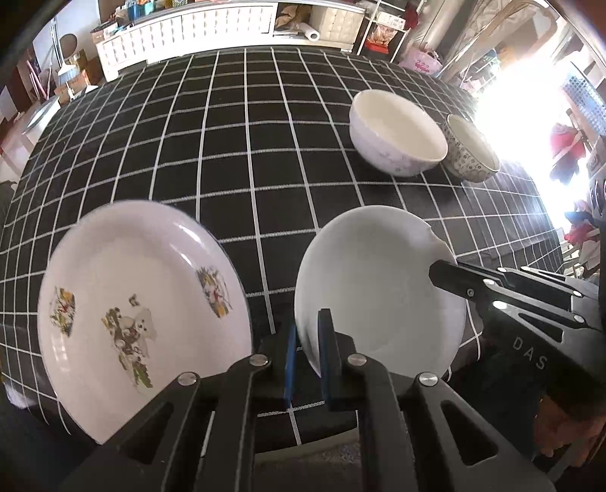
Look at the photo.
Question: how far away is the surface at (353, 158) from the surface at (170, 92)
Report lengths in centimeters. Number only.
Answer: 28.5

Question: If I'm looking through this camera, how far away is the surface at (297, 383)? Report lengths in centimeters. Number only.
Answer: 15.6

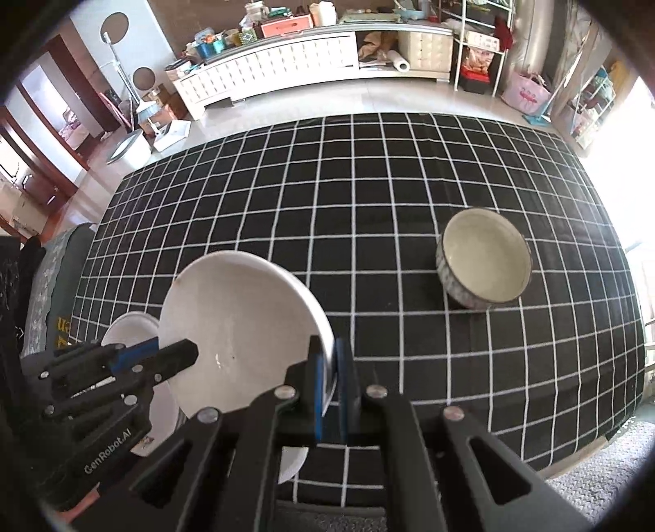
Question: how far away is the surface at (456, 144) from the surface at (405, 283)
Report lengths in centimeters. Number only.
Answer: 27.4

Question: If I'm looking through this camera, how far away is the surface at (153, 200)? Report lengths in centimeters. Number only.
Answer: 40.0

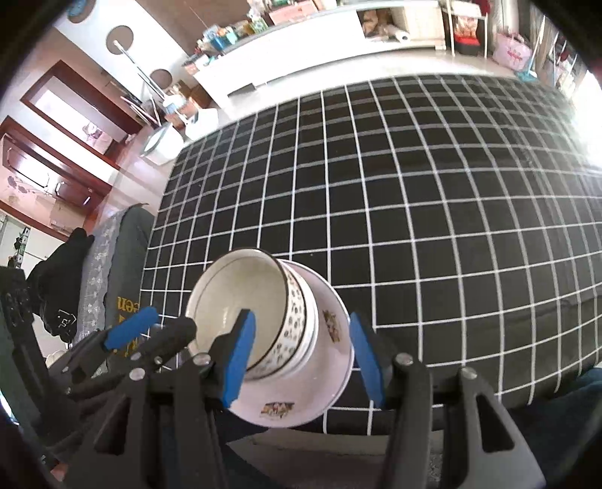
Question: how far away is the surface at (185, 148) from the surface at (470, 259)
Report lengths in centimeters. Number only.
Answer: 67.4

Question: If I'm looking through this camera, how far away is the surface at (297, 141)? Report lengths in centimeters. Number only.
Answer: 36.4

